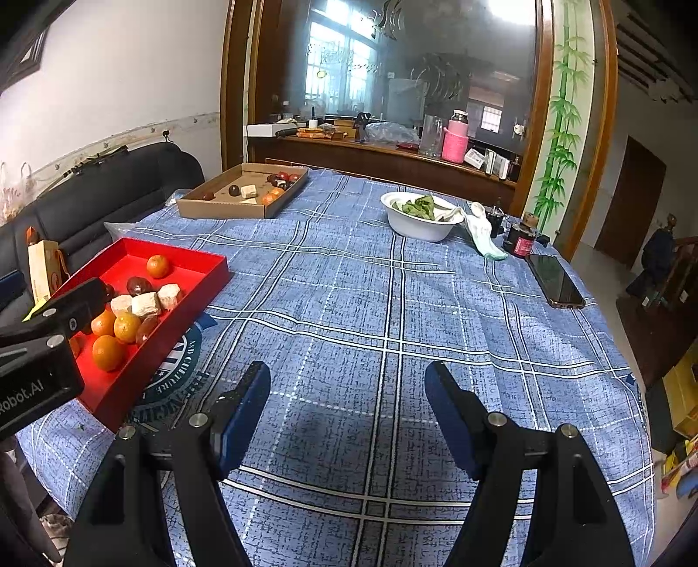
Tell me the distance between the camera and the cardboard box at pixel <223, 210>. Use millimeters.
The camera is 429 mm from the cardboard box at pixel <223, 210>.
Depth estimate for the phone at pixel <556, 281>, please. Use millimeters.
362 mm from the camera.
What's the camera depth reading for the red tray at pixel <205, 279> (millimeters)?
It's about 261 mm away.
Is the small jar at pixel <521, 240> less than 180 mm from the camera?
No.
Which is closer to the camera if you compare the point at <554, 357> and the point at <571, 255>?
The point at <554, 357> is closest.
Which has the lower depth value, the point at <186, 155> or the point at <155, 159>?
The nearer one is the point at <155, 159>.
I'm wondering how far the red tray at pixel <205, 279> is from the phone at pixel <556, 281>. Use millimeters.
Estimated: 527 mm.
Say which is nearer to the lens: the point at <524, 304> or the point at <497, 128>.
The point at <524, 304>, it seems.
